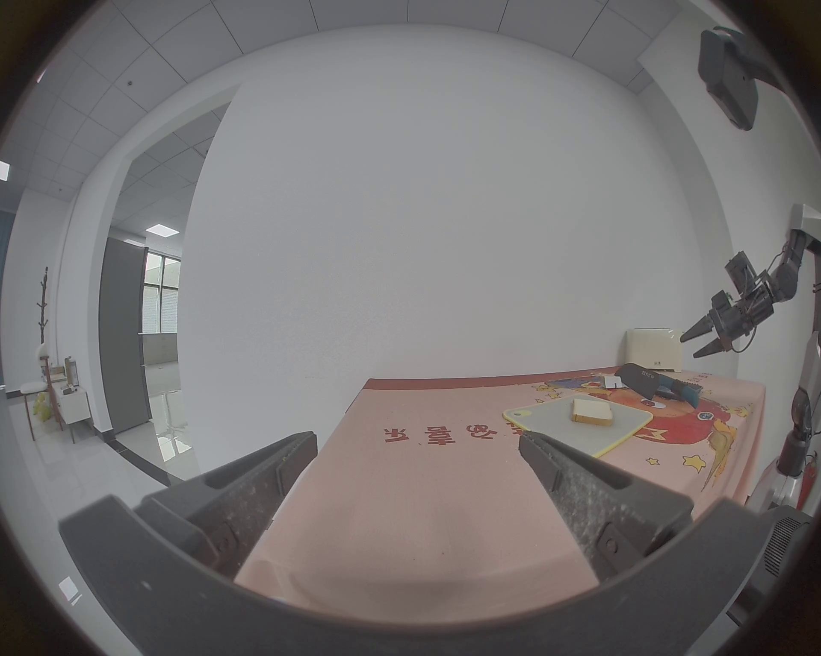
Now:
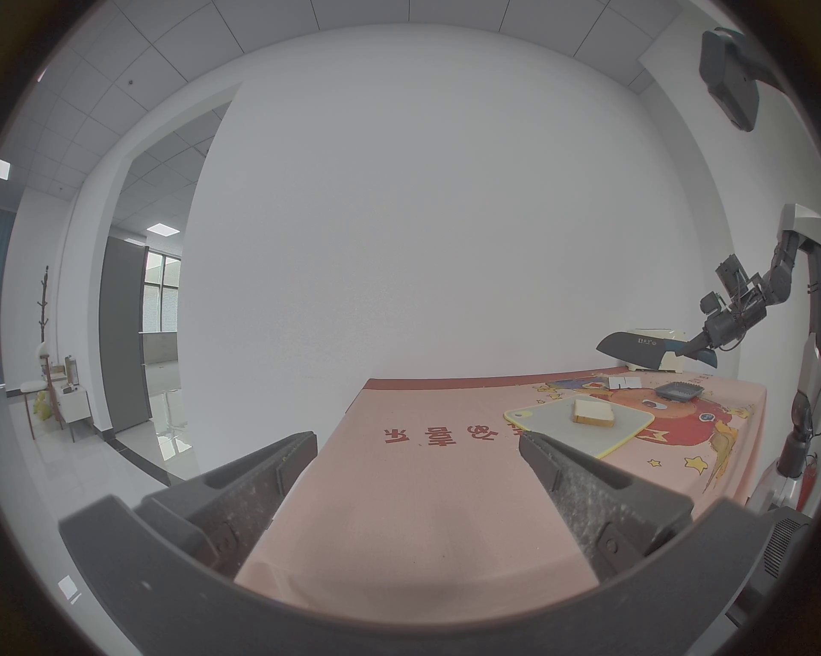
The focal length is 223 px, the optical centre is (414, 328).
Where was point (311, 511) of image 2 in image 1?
[311, 509]
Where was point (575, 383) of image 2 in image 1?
[574, 383]
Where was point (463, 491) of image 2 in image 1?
[462, 489]
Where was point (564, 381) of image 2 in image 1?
[563, 380]
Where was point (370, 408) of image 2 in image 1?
[369, 407]
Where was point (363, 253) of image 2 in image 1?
[363, 254]
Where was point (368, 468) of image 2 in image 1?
[368, 467]
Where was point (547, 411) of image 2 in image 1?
[545, 410]
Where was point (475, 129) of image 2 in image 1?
[473, 130]
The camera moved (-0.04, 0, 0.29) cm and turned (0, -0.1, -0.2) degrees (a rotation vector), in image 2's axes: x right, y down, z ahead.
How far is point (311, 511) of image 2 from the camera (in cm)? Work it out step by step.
In image 1: (311, 509)
Lens distortion: too large to triangulate
Depth by eye ≈ 15.8 cm
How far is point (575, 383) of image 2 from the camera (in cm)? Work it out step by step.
In image 1: (574, 383)
Lens distortion: too large to triangulate
Depth by eye ≈ 56.5 cm
